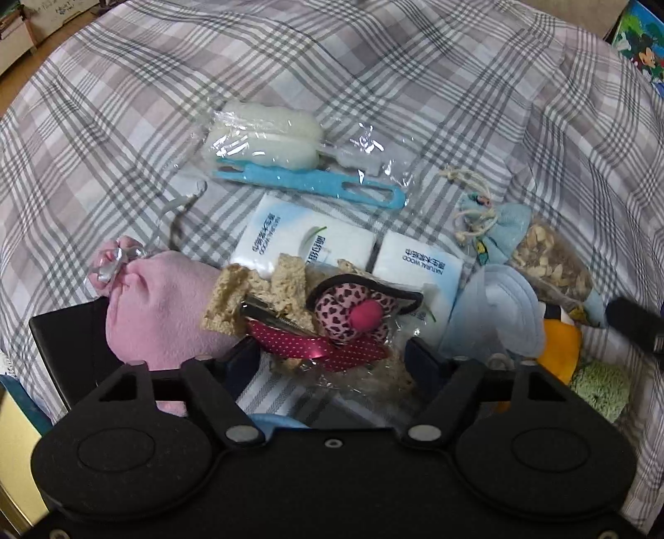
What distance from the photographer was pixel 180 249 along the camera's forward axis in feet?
0.638

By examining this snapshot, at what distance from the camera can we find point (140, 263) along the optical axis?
14.4 cm

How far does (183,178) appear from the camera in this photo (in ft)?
0.697

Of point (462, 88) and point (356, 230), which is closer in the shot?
point (356, 230)

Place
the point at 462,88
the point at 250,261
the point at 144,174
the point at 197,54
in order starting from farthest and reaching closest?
1. the point at 462,88
2. the point at 197,54
3. the point at 144,174
4. the point at 250,261

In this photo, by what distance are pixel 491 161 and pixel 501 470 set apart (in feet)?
0.848

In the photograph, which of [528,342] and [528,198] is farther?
[528,198]

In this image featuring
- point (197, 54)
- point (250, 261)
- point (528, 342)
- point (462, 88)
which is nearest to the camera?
point (528, 342)

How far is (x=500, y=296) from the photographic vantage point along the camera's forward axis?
0.132 meters

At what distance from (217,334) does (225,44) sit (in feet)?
0.905

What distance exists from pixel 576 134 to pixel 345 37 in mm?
331

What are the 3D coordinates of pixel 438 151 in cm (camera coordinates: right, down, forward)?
(8.7, -10.0, 23.8)

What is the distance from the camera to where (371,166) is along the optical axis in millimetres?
221

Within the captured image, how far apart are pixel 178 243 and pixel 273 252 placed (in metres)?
0.080

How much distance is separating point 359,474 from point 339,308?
80 millimetres

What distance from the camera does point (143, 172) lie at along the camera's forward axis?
210 millimetres

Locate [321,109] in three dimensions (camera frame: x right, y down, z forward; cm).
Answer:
(-1.2, -14.1, 24.6)

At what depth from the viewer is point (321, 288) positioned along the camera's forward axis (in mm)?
128

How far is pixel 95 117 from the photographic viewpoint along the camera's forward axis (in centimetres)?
21.1

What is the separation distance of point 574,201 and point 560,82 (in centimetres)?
19.5

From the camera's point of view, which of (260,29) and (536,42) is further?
(536,42)

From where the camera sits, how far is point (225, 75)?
22.6 centimetres

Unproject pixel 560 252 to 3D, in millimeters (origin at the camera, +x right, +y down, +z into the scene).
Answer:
(149, -12, 166)
